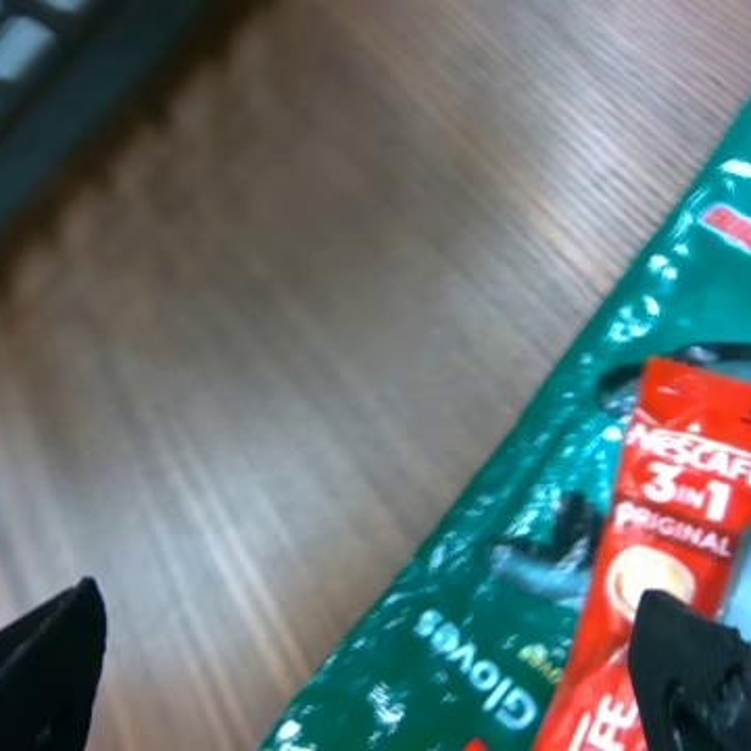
From the fingertips, the distance to the packet at (x=714, y=426) comes to 10.7 cm.
